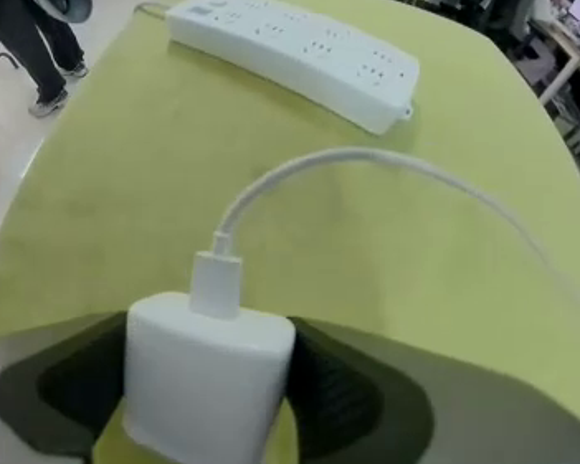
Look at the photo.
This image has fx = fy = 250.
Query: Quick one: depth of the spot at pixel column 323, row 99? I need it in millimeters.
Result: 163
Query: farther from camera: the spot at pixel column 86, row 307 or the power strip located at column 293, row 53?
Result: power strip located at column 293, row 53
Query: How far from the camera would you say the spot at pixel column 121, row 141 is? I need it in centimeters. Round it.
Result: 13
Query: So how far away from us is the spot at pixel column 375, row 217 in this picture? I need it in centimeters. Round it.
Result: 15
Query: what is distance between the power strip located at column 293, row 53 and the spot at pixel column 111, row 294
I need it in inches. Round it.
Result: 7
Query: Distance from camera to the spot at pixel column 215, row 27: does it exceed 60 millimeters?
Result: Yes.
